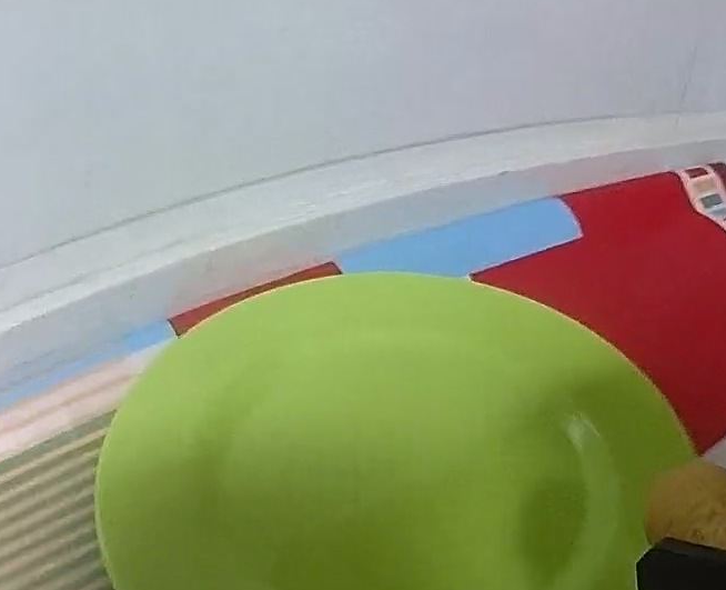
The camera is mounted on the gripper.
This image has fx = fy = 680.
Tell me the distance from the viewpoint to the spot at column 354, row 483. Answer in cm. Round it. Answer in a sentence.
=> That's 23 cm.
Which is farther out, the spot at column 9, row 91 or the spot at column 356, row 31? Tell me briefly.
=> The spot at column 356, row 31.
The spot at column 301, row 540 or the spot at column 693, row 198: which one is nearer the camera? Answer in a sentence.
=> The spot at column 301, row 540 is closer to the camera.
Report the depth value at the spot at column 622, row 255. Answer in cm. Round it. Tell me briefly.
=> 38 cm.
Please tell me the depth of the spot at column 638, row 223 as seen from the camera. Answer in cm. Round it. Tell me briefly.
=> About 41 cm.
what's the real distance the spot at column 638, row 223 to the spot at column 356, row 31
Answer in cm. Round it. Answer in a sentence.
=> They're about 22 cm apart.
